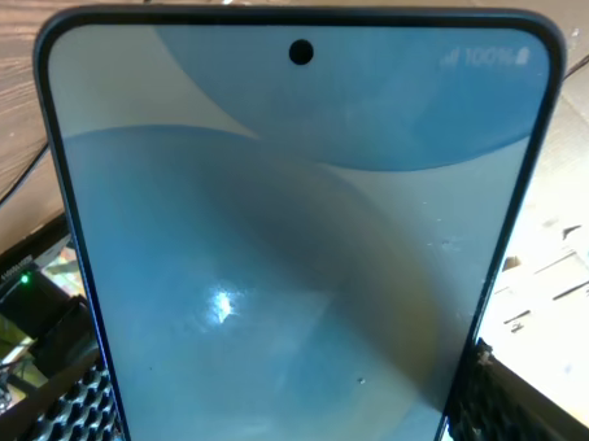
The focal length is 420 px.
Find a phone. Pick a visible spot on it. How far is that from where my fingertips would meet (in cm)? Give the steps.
Where the fingertips would meet: pixel (262, 370), depth ≈ 9.5 cm
Phone: pixel (292, 247), depth ≈ 7.6 cm
Forward = object depth - fingertip depth = 7.6 - 9.5 = -1.9 cm
Right of the fingertips ≈ 0.6 cm
Down from the fingertips ≈ -2.9 cm
Distance = √(forward² + right² + down²) = √((-1.9)² + 0.6² + (-2.9)²) = 3.5 cm
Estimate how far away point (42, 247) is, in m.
0.502
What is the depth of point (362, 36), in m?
0.059
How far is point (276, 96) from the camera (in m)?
0.064
